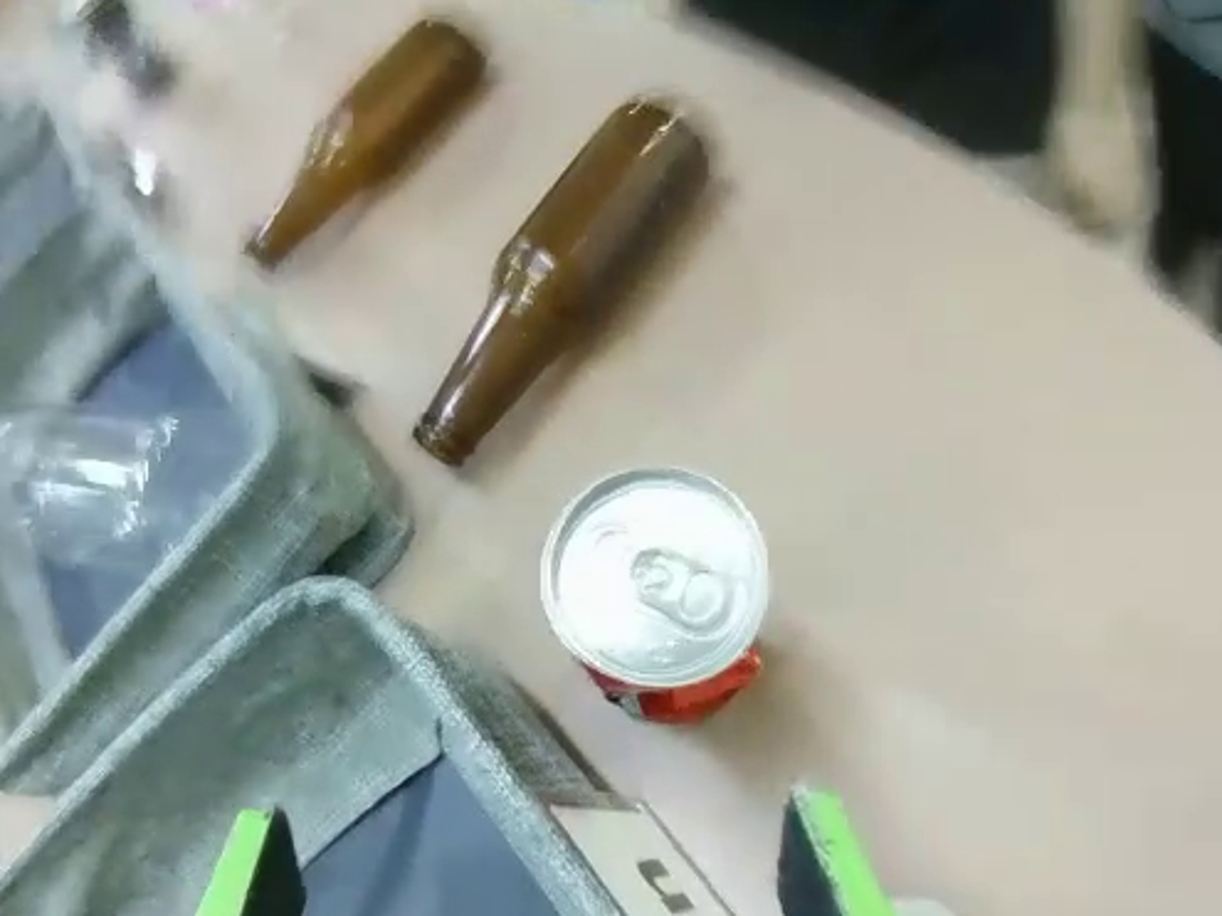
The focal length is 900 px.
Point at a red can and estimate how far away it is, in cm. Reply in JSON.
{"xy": [655, 591], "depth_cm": 20.6}
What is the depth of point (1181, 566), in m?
0.258
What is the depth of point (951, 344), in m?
0.322
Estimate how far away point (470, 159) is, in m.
0.467
